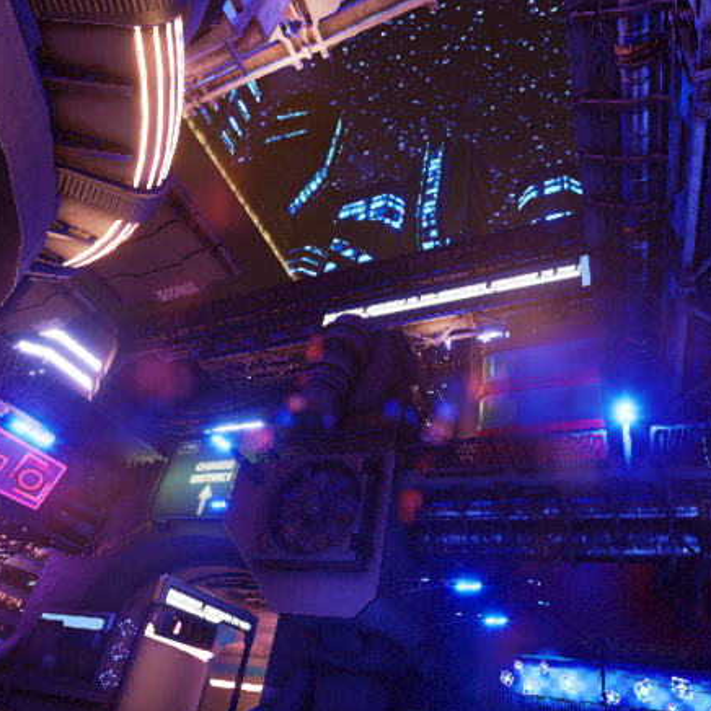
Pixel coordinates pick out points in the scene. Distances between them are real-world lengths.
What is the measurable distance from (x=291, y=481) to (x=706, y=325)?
14.4m

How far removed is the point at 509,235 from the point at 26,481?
43978 mm

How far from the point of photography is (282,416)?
3152 centimetres

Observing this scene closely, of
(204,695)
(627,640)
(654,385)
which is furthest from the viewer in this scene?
(204,695)

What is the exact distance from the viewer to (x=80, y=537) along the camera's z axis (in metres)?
29.8

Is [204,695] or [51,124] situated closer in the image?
[51,124]

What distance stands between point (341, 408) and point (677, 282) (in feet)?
56.5

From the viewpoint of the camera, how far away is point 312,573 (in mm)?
17726

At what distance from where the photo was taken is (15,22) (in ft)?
13.5

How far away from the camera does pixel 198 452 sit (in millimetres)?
30822

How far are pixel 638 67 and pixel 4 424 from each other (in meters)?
29.0

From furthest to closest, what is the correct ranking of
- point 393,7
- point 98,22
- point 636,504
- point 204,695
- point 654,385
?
point 204,695
point 654,385
point 393,7
point 636,504
point 98,22

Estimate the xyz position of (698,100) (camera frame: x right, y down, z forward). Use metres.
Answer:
(5.97, -4.34, 9.69)

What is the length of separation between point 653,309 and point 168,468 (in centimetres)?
2641

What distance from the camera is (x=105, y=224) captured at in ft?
22.5

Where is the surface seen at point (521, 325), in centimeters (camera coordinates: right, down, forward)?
(1571, -249, 5028)

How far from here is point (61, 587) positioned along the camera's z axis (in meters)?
29.2

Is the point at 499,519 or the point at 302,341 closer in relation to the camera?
the point at 499,519

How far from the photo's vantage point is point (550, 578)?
33.3 metres

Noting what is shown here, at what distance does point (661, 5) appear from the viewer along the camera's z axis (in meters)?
11.6

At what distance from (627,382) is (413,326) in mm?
32769

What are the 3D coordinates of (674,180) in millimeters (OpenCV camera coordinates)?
(7631, -4078, 13098)

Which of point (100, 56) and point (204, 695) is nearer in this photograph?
point (100, 56)
